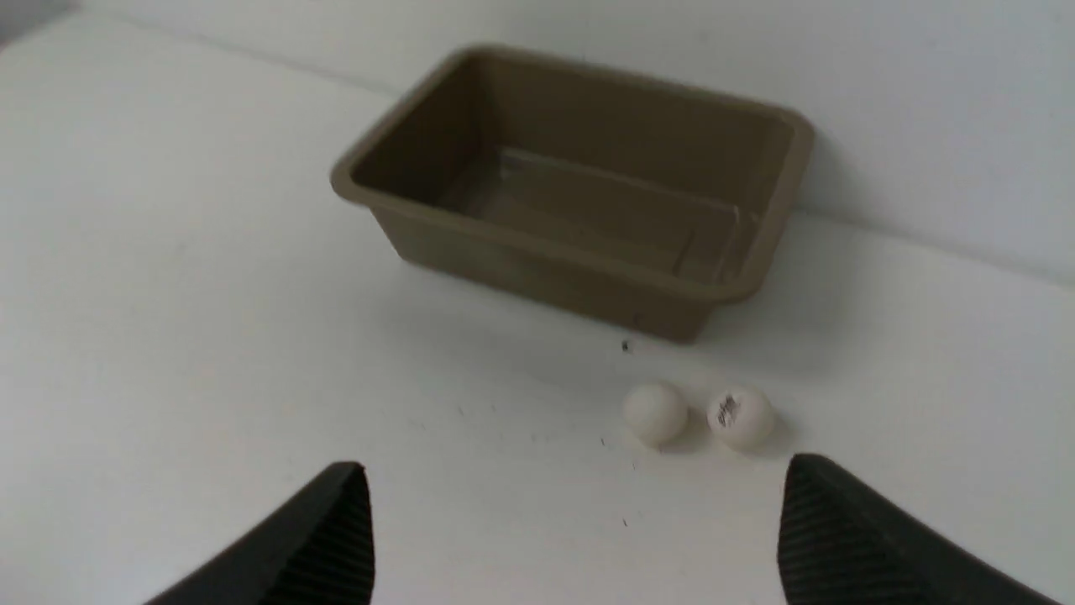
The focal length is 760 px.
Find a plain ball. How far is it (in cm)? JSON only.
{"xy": [655, 408], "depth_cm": 46.7}
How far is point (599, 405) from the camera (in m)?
0.51
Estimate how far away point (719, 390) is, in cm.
52.1
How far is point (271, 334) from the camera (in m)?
0.55
